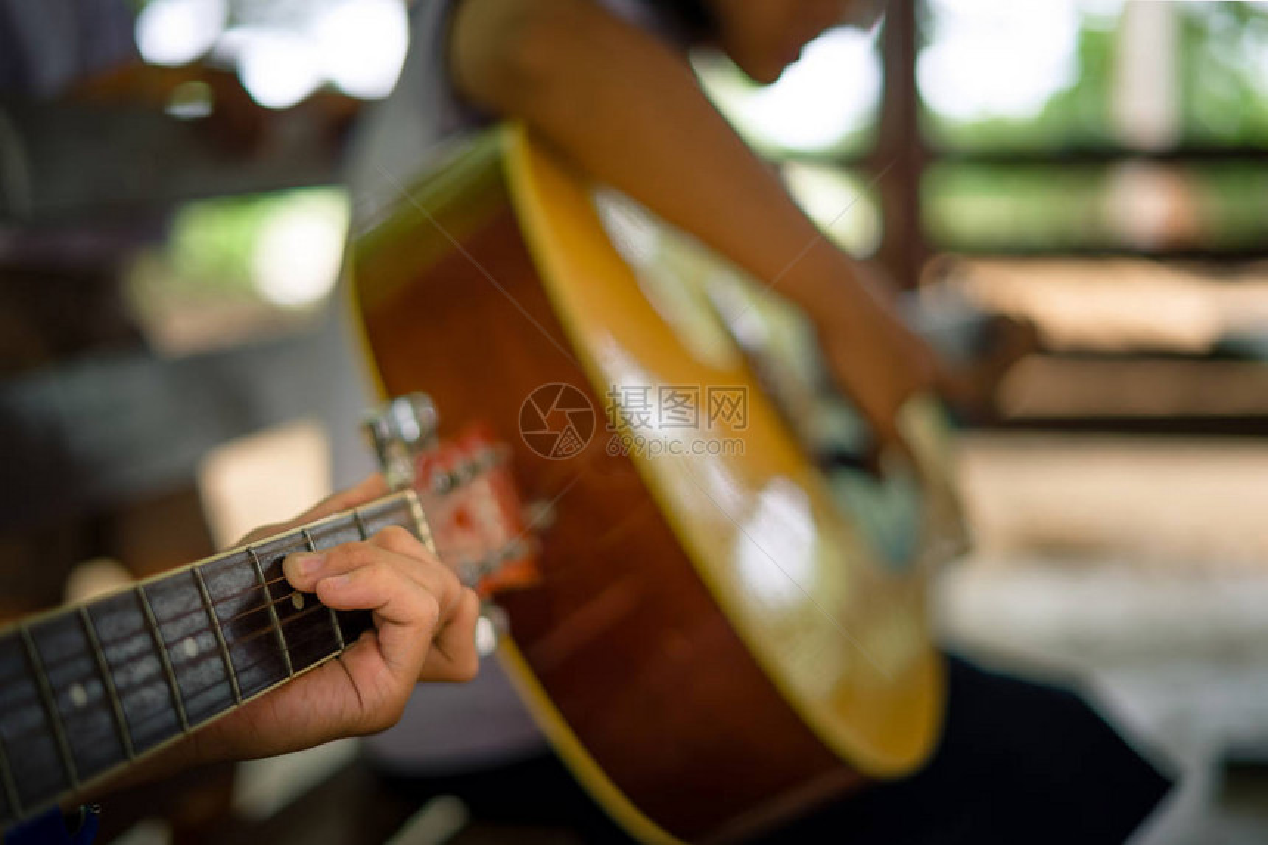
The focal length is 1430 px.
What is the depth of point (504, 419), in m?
0.758
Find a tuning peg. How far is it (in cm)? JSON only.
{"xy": [401, 435], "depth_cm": 66.6}
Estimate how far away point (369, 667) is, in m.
0.591
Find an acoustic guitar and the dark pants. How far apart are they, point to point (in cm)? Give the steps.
Acoustic guitar: at (664, 497), depth ≈ 75.7 cm
Dark pants: at (945, 800), depth ≈ 90.9 cm
Offset in the image plane ≈ 27.0 cm
Depth offset = 90.9 − 75.7 = 15.2 cm
Total distance = √(offset in the image plane² + depth offset²) = √(27.0² + 15.2²) = 31.0 cm
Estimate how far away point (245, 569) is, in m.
0.549
